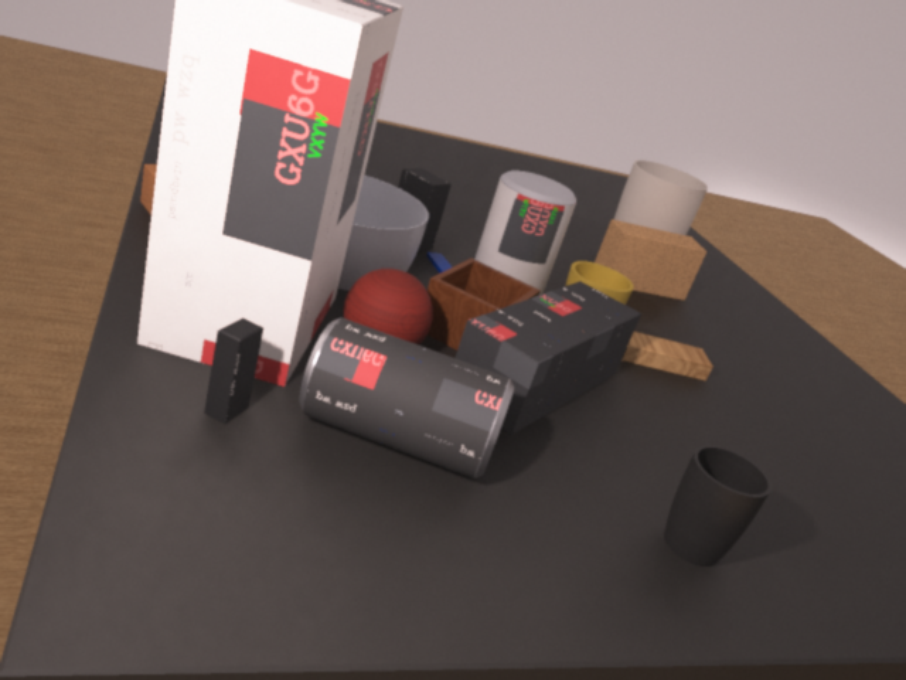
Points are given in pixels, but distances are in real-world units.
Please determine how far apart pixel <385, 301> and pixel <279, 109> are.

16 cm

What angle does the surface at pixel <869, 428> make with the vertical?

90 deg

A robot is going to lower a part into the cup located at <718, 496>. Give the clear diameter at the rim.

4 cm

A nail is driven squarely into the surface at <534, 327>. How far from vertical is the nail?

0 deg

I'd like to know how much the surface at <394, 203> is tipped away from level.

88 deg

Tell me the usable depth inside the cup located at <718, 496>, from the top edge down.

6 cm

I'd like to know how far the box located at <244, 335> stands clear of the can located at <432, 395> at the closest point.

3 cm

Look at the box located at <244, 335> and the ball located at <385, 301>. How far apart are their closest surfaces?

10 cm

